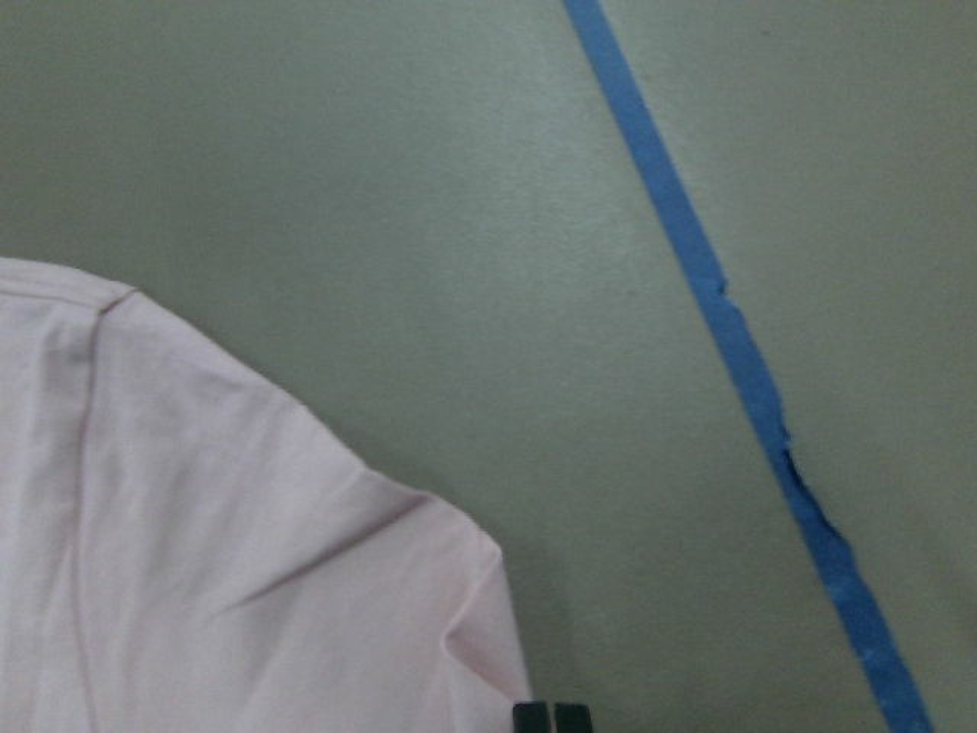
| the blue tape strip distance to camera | 0.174 m |
